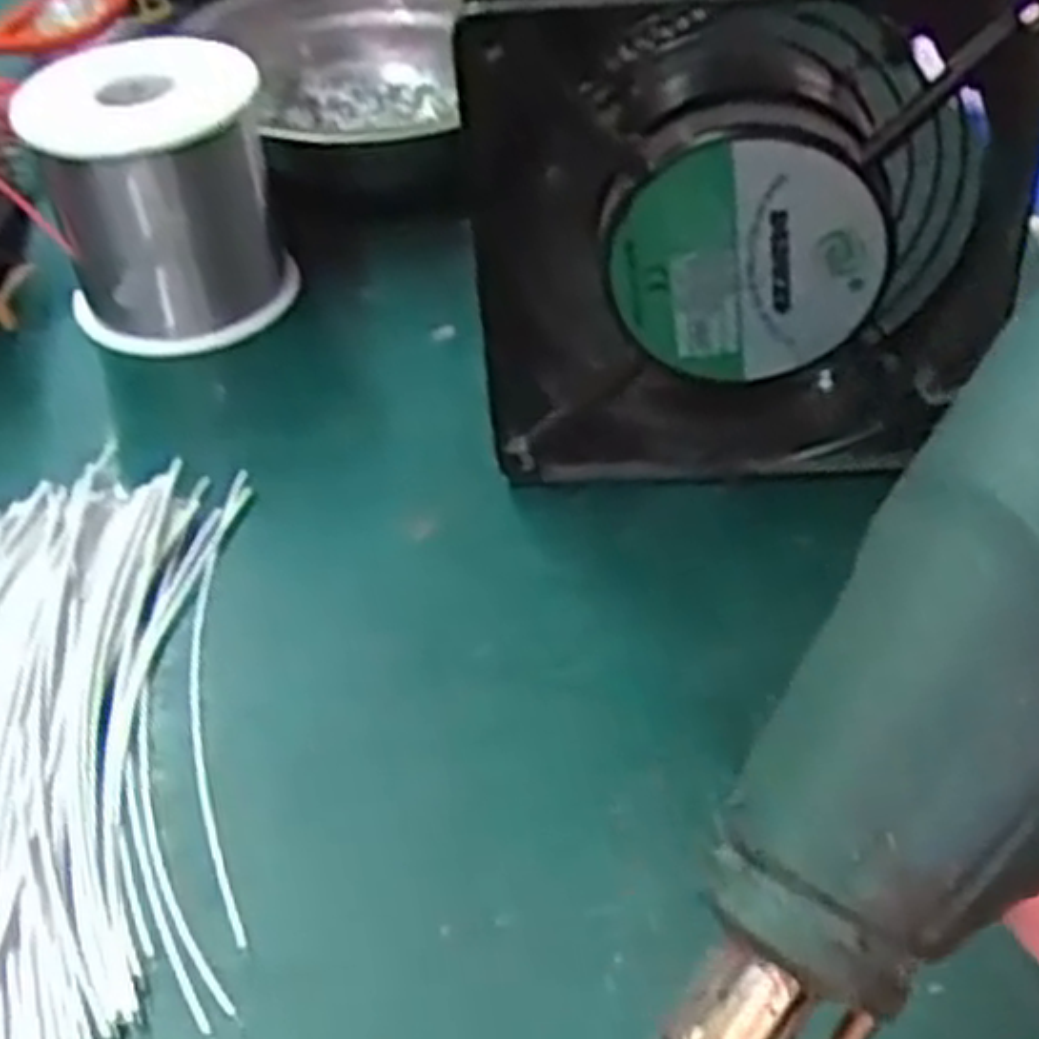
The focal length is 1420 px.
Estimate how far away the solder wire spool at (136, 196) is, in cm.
41.1
